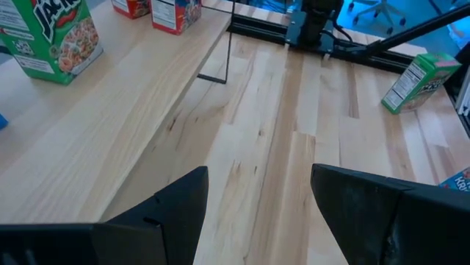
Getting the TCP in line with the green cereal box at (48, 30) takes 0.184 metres to the left and 0.071 metres up.
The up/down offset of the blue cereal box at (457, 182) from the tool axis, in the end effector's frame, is 0.115 metres down.
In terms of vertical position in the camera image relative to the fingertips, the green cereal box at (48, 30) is further up.
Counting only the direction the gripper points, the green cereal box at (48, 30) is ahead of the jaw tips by 0.137 metres.
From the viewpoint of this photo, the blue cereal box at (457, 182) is 0.320 metres away.
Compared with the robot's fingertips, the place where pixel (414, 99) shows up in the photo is higher.
